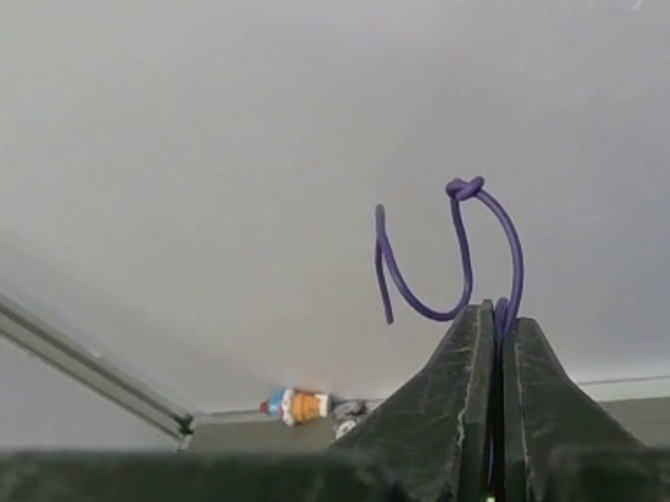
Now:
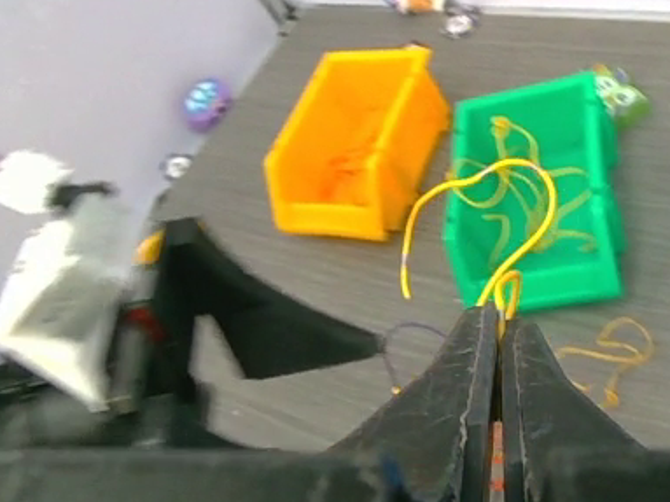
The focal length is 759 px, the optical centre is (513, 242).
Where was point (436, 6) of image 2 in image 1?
[322, 412]
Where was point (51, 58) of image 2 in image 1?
out of view
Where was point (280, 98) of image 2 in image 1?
out of view
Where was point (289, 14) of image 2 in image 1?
[185, 429]
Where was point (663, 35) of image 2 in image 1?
hidden
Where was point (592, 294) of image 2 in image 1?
out of view
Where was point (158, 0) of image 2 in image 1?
hidden
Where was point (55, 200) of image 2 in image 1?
out of view
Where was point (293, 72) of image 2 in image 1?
out of view
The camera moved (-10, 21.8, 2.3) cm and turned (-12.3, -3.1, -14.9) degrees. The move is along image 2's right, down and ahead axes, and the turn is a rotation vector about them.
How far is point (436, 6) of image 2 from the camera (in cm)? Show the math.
Same point in image 1: (322, 412)
Lens distortion: small
Corrected for the turn = (322, 412) rotated by (12.3, 3.1, 14.9) degrees = (352, 199)
Disparity in y = 199 - 6 = 193 px
Pixels from centre = 199 - 242 = -43 px
Depth = (focal length * move down - pixels from centre * move ahead) / disparity = (759 * 21.8 - (-43) * 2.3) / 193 = (16546.2 - (-98.9)) / 193 = 16645.1 / 193 = 86.2 cm
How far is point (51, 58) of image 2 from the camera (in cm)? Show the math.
Same point in image 1: out of view, so can't triangulate
Depth by eye ~ 77.7 cm
